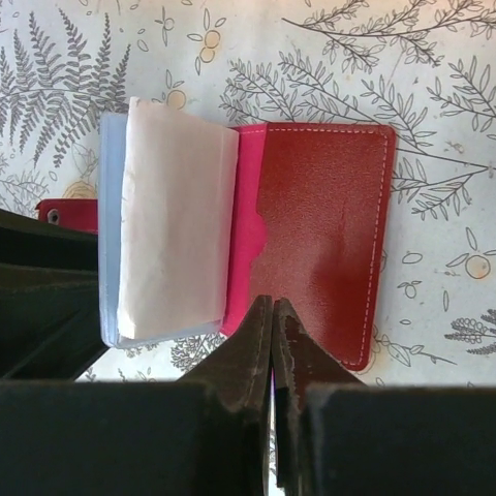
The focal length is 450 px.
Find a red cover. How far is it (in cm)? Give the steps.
Location: (330, 217)
Endpoints: (231, 237), (382, 248)
Size in pixels = sqrt((382 - 231)^2 + (248 - 237)^2) = 151 px
Real size ≈ 7.3 cm
Distance = focal length * real size / size in pixels = 450 * 7.3 / 151 = 21.8 cm
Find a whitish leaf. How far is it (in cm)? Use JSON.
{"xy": [175, 217], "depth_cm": 18.5}
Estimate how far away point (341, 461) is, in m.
0.030
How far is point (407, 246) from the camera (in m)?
0.189
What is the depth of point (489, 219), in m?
0.174
